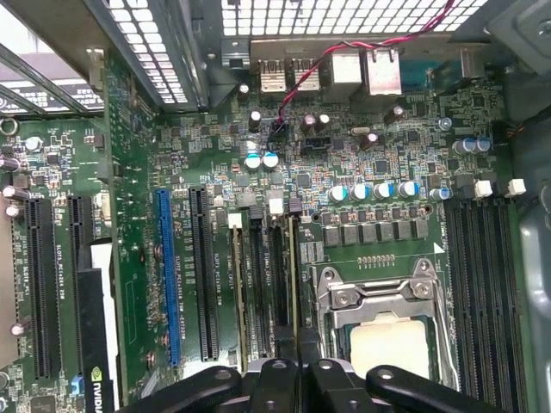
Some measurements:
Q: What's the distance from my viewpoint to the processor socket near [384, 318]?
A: I'd say 18.6cm.
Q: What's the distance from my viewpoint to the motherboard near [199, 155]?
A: I'd say 18.7cm.
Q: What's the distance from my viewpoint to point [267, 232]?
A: I'd say 18.5cm.
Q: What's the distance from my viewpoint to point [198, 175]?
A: I'd say 18.6cm.
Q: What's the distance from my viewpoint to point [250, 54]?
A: I'd say 16.6cm.
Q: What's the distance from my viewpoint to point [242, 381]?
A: I'd say 10.7cm.
